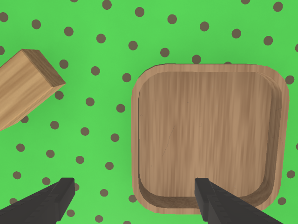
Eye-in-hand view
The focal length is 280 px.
nearer the camera, the block seen at 25,85 or the tray seen at 207,133	The block
distance between point 55,130 and the tray seen at 207,133	13.1cm
point 137,114 depth estimate	21.3cm
nearer to lens (point 40,83 / point 110,165)	Point 40,83
point 67,26 distance from lens	22.3cm
3D distance between point 110,165 and the block seen at 25,85	9.8cm
point 7,154 distance from lens	24.5cm
